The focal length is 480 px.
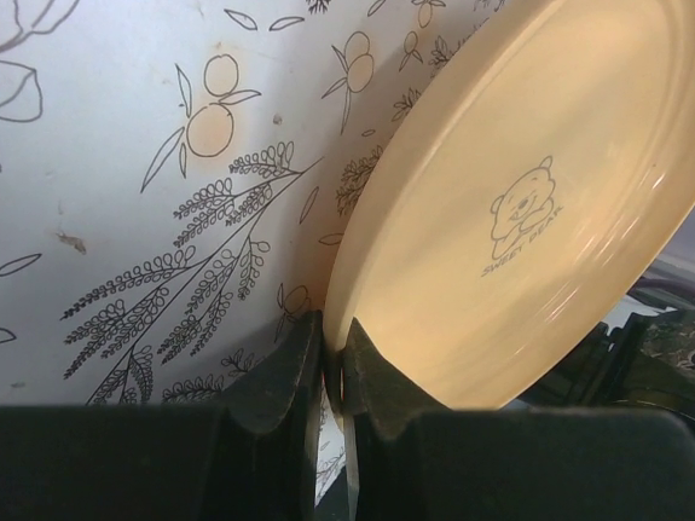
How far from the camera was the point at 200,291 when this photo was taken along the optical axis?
11.0 cm

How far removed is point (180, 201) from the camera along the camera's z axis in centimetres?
9.7

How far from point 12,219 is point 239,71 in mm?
50

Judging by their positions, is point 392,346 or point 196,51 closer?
point 196,51

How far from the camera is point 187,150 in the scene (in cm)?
9.3

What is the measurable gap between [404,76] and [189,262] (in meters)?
0.082

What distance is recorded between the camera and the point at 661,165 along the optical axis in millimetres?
204

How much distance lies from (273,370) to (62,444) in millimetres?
66

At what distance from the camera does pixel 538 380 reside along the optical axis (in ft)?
0.852

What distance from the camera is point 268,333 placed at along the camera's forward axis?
0.137m

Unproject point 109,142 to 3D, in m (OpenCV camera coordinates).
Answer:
(-0.041, -0.020, 0.081)

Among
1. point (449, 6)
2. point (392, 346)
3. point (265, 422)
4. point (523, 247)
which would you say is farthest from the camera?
point (523, 247)

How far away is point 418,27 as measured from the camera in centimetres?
13.5

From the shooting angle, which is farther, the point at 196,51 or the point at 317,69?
the point at 317,69

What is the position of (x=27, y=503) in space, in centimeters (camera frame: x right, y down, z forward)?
(-2.1, 1.6, 2.9)

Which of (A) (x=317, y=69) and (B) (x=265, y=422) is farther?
(A) (x=317, y=69)

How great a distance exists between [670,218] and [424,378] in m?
0.134

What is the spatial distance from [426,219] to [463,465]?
0.384 ft

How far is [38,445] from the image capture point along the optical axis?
0.032m

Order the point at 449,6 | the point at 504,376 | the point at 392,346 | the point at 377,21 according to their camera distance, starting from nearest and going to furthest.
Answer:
the point at 377,21 < the point at 449,6 < the point at 392,346 < the point at 504,376

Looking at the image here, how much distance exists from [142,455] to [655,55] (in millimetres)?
192

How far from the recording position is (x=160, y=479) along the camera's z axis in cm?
3.1

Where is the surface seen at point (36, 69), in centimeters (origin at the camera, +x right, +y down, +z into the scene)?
(-4.6, -2.8, 6.8)
